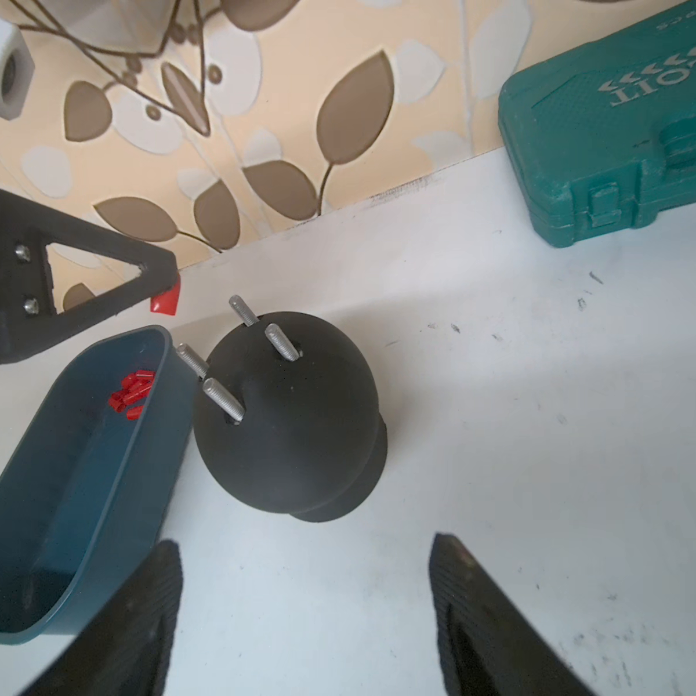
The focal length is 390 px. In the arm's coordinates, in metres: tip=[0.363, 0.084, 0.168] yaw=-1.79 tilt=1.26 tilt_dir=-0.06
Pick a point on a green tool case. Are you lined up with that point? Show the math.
Green tool case: pixel (694, 107)
Going straight down, the gripper lands at: (444, 657)
Gap right in the picture ≈ 0.237 m
Gap up in the picture ≈ 0.252 m
Picture right, in the arm's axes = (cos(yaw), sin(yaw)) = (cos(-1.79), sin(-1.79)) = (-0.217, -0.976)
Picture up, in the arm's axes = (-sin(yaw), cos(yaw)) = (0.976, -0.217)
Move = gap right × picture right + gap up × picture up = 0.237 × (-0.217, -0.976) + 0.252 × (0.976, -0.217) = (0.195, -0.286) m
Goal = tip + move = (0.363, 0.084) + (0.195, -0.286) = (0.558, -0.202) m
Distance to move = √(0.195² + (-0.286)²) = 0.346 m
Lined up (within 0.02 m)? 0.346 ≥ 0.02, so no
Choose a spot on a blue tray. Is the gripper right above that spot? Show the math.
Blue tray: pixel (64, 532)
Going straight down, the gripper lands at: (444, 657)
Gap right in the picture ≈ -0.339 m
Gap up in the picture ≈ 0.107 m
Picture right, in the arm's axes = (cos(yaw), sin(yaw)) = (cos(-1.79), sin(-1.79)) = (-0.217, -0.976)
Picture up, in the arm's axes = (-sin(yaw), cos(yaw)) = (0.976, -0.217)
Move = gap right × picture right + gap up × picture up = -0.339 × (-0.217, -0.976) + 0.107 × (0.976, -0.217) = (0.178, 0.308) m
Goal = tip + move = (0.363, 0.084) + (0.178, 0.308) = (0.541, 0.392) m
Distance to move = √(0.178² + 0.308²) = 0.356 m
Lined up (within 0.02 m)? 0.356 ≥ 0.02, so no
